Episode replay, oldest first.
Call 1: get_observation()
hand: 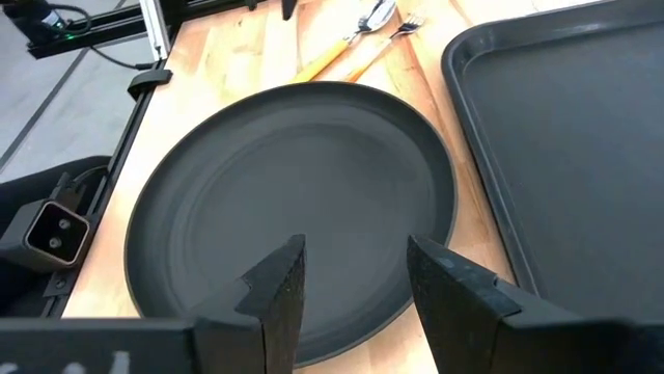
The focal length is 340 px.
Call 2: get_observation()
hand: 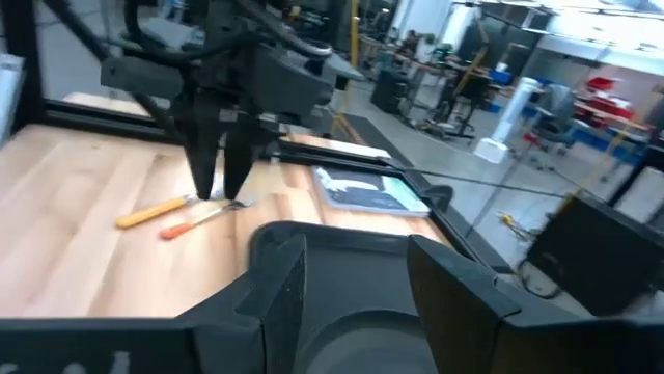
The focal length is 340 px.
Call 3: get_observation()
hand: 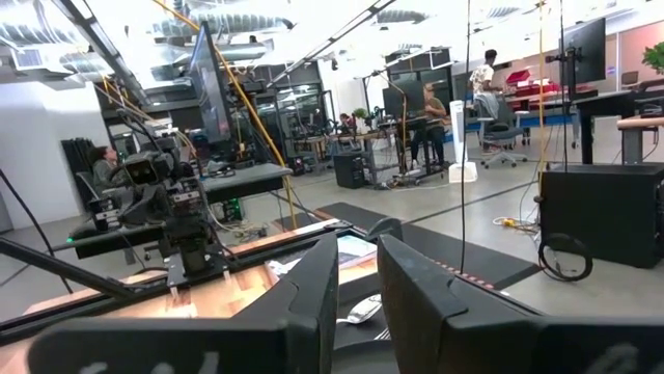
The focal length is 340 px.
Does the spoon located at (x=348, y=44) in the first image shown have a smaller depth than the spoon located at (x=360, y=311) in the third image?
yes

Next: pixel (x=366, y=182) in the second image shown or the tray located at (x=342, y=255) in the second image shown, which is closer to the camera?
the tray located at (x=342, y=255) in the second image shown

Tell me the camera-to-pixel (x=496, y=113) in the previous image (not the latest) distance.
483.9 cm

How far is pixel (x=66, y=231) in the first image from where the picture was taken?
28.4 cm

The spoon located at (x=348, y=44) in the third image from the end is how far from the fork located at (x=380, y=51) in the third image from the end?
4.4 cm

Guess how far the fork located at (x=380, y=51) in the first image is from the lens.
39.5 cm

